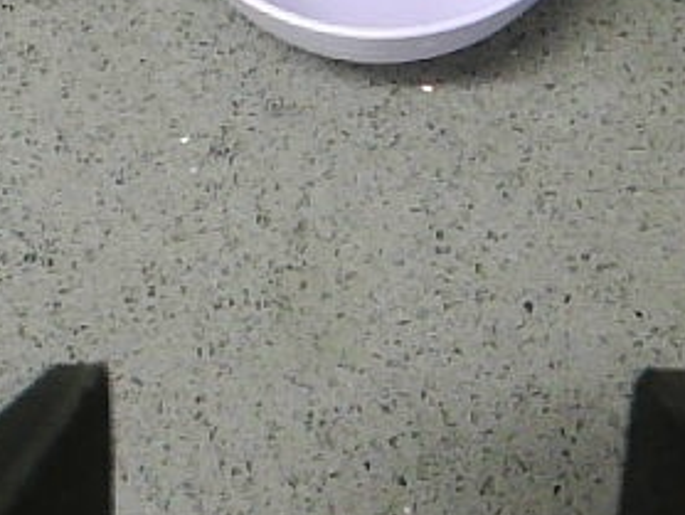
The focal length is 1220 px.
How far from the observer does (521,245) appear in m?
0.356

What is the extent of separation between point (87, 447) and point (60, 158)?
27.3cm

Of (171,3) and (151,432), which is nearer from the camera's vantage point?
(151,432)

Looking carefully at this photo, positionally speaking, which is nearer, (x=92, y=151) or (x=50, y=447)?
(x=50, y=447)

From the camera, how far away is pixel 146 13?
0.386m

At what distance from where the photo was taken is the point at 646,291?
0.350 m

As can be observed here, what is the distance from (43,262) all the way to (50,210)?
0.053 ft

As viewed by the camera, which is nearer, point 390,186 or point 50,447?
point 50,447

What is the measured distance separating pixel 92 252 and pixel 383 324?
8.8 cm

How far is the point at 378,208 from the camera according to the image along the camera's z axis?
361 millimetres

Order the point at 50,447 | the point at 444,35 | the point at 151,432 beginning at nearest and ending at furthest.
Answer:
the point at 50,447 → the point at 444,35 → the point at 151,432

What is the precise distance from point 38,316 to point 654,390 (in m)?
0.268

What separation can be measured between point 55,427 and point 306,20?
0.757 ft

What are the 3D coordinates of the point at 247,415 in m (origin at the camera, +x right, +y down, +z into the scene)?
(-0.026, 0.043, 0.344)

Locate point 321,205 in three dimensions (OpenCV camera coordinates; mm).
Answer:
(-6, -15, 362)

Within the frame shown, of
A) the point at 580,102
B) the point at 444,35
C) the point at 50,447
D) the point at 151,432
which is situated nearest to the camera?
the point at 50,447

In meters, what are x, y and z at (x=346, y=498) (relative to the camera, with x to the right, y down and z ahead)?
(0.001, 0.064, 0.336)

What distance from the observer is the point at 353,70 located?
0.376 meters

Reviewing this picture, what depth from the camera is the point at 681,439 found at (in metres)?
0.104

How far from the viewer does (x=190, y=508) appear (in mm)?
337

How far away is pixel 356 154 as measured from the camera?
1.204 ft

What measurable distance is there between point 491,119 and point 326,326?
81 millimetres

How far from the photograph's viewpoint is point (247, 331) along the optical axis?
351 mm
